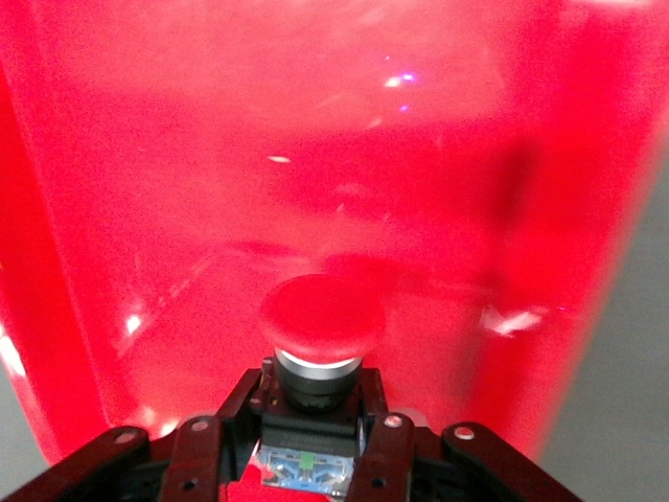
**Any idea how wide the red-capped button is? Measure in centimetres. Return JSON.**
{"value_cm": 3.8}

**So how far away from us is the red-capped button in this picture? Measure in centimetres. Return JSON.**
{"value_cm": 12.3}

